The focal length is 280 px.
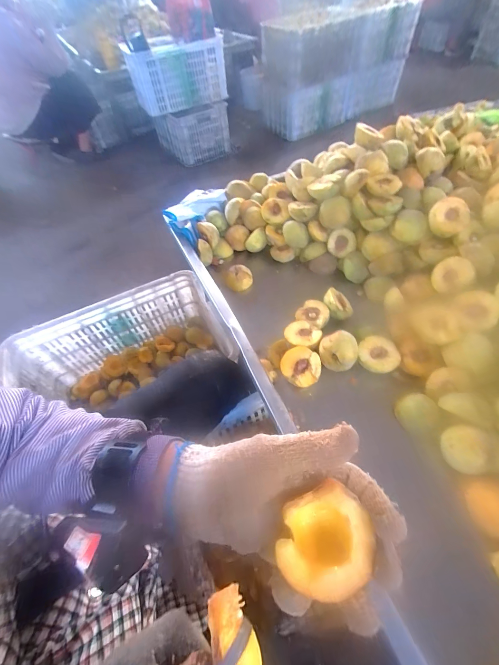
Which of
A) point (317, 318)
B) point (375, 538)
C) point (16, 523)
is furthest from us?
point (317, 318)

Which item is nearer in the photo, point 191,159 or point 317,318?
point 317,318

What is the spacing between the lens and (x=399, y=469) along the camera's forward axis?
0.40m

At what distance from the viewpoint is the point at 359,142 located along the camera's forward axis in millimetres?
603

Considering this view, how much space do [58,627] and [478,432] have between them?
477 millimetres

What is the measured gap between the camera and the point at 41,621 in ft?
0.76

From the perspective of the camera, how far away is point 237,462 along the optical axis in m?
0.18

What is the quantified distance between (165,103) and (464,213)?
2086 millimetres

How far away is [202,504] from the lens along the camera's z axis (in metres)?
0.19

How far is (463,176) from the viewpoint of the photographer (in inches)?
23.45

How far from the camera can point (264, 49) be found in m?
1.83

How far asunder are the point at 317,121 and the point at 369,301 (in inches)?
82.26

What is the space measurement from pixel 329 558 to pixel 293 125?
102.95 inches

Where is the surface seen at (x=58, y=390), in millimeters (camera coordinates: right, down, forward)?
(-581, 177, 859)

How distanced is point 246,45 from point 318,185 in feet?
6.83

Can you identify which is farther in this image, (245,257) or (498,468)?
(245,257)

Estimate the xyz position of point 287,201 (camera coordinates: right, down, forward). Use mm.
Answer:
(83, -285, 612)

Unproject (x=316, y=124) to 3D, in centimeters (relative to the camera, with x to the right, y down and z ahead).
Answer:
(49.2, -153.3, 208.5)

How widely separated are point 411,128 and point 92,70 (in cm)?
238.5

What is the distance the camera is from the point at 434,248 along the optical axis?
49.5cm

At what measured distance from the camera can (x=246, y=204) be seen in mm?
655

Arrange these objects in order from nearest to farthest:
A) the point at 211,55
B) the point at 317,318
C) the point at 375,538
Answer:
1. the point at 375,538
2. the point at 317,318
3. the point at 211,55

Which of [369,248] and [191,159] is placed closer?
[369,248]
